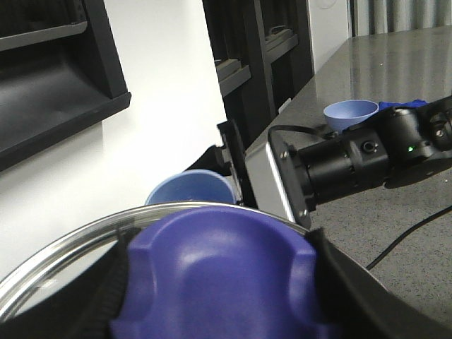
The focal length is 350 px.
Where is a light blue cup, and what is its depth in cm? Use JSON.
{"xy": [342, 114], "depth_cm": 98.9}
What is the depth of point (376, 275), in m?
0.527
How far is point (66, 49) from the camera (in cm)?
48.5
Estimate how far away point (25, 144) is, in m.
0.399
